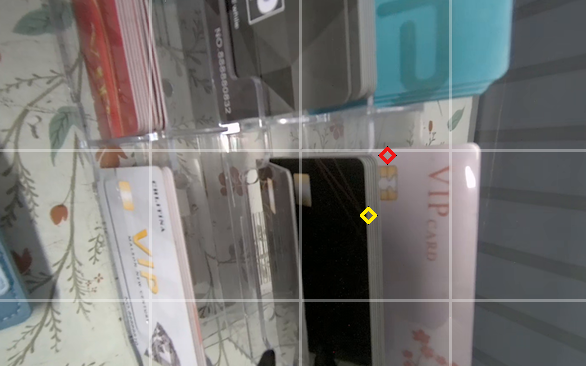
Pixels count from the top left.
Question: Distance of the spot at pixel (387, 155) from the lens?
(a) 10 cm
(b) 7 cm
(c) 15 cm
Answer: a

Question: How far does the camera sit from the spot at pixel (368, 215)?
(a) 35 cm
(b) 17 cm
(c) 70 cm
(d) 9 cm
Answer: d

